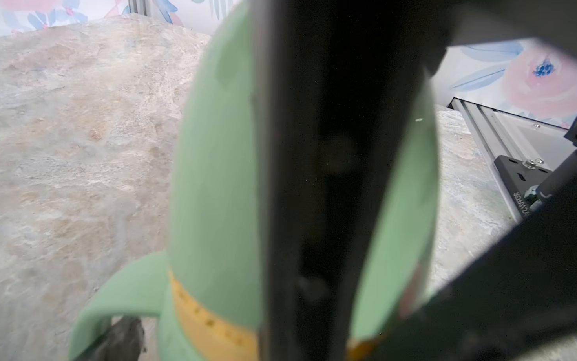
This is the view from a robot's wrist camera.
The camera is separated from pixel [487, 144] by 15.5 inches.
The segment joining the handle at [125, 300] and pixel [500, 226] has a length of 12.3 inches.
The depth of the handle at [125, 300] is 2.6 inches.
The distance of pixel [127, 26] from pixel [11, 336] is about 20.7 inches.
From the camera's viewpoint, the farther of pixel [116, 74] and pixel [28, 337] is pixel [116, 74].
